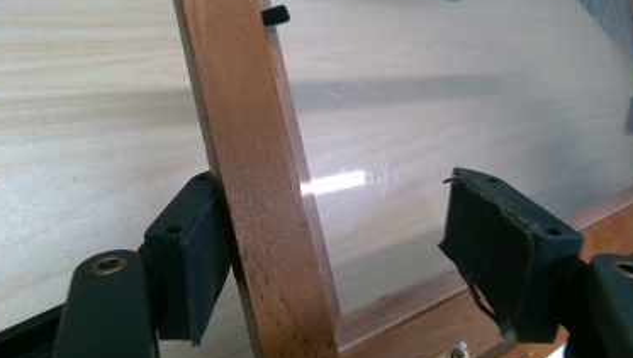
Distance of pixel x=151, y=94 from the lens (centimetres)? 16.0 centimeters.
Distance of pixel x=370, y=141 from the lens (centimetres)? 19.8 centimeters.
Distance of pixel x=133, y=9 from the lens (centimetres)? 17.7 centimeters.
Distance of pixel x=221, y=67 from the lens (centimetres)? 8.2 centimeters.
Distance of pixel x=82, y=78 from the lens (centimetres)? 15.0 centimeters.
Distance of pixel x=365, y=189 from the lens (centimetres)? 18.0 centimeters.
